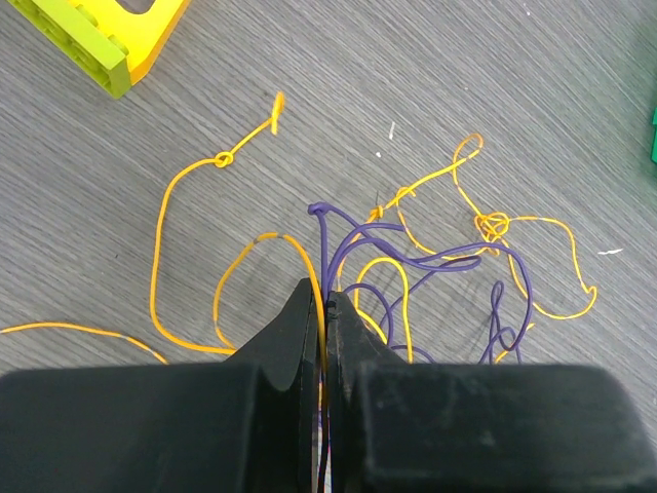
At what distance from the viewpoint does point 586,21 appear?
0.321 m

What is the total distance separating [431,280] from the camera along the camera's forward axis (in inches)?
10.11

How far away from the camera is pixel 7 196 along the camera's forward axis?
0.616 ft

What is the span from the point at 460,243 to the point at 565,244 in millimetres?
86

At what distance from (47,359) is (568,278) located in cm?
30.1

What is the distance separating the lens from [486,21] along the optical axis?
0.943 ft

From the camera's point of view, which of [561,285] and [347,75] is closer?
[347,75]

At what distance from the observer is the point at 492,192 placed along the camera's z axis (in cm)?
27.8

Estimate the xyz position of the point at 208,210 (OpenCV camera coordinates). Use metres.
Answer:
(-0.058, -0.018, 0.216)

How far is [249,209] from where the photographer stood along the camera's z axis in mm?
223

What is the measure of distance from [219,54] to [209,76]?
0.042 feet

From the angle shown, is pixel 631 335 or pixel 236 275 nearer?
pixel 236 275

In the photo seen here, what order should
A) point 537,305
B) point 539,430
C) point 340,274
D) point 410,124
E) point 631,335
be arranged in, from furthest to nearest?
point 631,335 > point 537,305 > point 410,124 > point 340,274 > point 539,430

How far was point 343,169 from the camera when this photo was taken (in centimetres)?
24.3

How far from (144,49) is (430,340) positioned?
20.7cm

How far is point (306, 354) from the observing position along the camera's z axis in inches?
3.87

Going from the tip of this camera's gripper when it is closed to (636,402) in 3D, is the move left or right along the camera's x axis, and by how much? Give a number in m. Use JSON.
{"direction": "right", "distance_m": 0.025}

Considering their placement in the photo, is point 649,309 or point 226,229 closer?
point 226,229

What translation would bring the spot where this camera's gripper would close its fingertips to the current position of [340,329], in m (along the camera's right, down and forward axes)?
(0.004, 0.001, -0.042)

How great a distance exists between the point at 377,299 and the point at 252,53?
0.146 meters

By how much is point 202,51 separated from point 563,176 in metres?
0.242

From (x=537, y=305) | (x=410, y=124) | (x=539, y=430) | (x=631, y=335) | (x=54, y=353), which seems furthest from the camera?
(x=631, y=335)

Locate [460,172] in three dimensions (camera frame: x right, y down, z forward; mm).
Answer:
(81, -46, 270)

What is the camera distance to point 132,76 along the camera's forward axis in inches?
7.94

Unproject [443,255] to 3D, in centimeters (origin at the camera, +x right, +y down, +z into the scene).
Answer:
(6.8, 0.5, 26.1)

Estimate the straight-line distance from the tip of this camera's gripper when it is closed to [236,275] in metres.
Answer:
0.082

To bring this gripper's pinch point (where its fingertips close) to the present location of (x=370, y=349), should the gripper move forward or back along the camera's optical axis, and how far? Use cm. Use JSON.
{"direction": "back", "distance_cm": 5.7}
